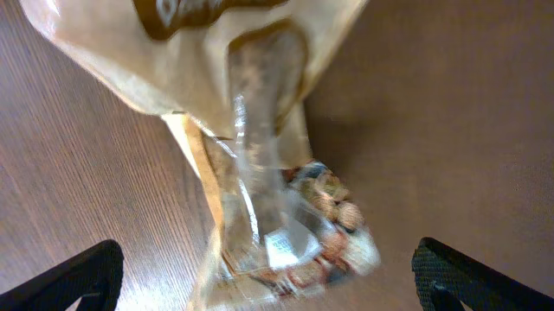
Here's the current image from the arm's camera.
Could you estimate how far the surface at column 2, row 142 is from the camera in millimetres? 166 millimeters.
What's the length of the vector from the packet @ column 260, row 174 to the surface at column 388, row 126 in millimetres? 93 millimeters.
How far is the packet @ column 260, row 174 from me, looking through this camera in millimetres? 143 millimeters.
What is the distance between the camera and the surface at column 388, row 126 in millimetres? 181 millimeters.
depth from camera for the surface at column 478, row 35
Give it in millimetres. 171 millimeters.
